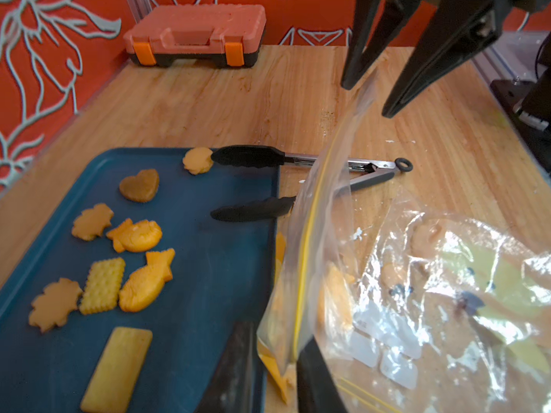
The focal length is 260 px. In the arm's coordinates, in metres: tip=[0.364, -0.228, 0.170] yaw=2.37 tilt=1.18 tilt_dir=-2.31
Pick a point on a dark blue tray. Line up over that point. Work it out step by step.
Dark blue tray: pixel (213, 267)
Spot straight below the gripper: (288, 383)
Gap right in the picture ≈ -0.075 m
Gap up in the picture ≈ 0.092 m
Picture right, in the arm's axes = (cos(yaw), sin(yaw)) = (cos(2.37), sin(2.37)) = (-0.717, 0.697)
Picture up, in the arm's axes = (-sin(yaw), cos(yaw)) = (-0.697, -0.717)
Move = gap right × picture right + gap up × picture up = -0.075 × (-0.717, 0.697) + 0.092 × (-0.697, -0.717) = (-0.010, -0.118) m
New position = tip + move = (0.364, -0.228) + (-0.010, -0.118) = (0.354, -0.346) m
Length of the move = √((-0.010)² + (-0.118)²) = 0.118 m
Lined up before moving (within 0.02 m)? 0.118 ≥ 0.02, so no
